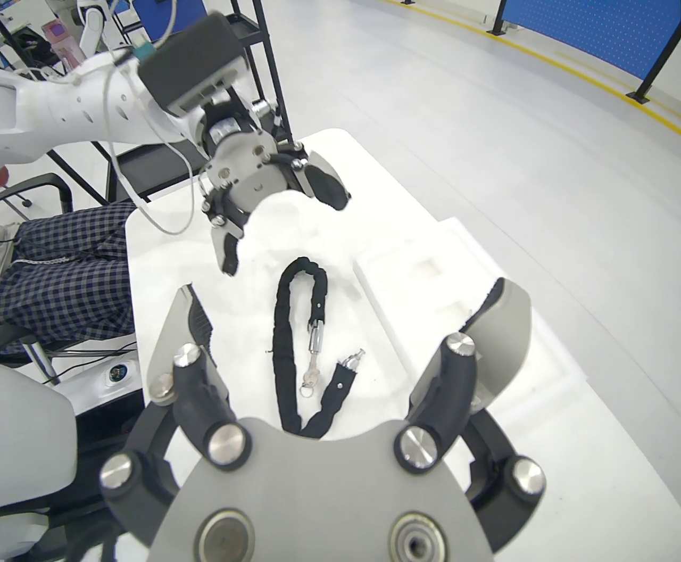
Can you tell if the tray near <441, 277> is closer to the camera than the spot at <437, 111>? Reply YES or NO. YES
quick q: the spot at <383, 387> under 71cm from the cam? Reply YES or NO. YES
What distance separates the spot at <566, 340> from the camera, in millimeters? 888mm
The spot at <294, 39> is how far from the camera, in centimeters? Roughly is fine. 255cm
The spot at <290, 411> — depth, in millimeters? 349mm
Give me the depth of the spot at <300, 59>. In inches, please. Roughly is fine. 89in
